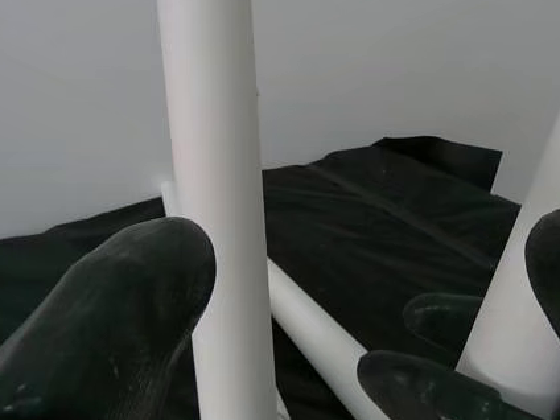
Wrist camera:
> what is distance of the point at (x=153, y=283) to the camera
roughly 7.8 cm
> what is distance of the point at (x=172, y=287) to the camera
roughly 8.2 cm
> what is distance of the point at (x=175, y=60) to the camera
roughly 19.5 cm
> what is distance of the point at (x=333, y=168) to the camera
roughly 71.0 cm
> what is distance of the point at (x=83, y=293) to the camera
roughly 6.9 cm
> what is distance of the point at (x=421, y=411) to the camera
roughly 18.7 cm
